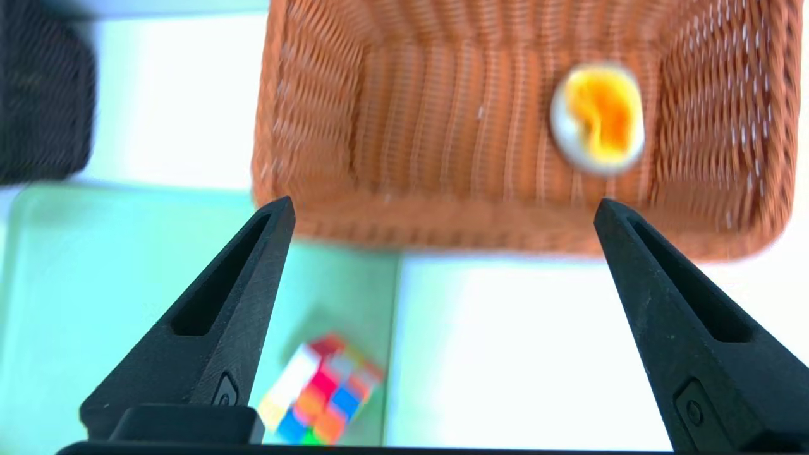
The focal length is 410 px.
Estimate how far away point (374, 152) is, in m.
0.330
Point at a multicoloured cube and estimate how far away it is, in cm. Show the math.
Location: (319, 392)
Opposite edges: (285, 368), (351, 419)
Size in pixels = √((351 − 285)² + (419 − 368)²) = 83 px
Physical size ≈ 5.5 cm
Depth = focal length × physical size / size in pixels = 410 × 5.5 / 83 = 27.2 cm
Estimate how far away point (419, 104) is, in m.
0.326
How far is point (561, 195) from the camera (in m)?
0.303
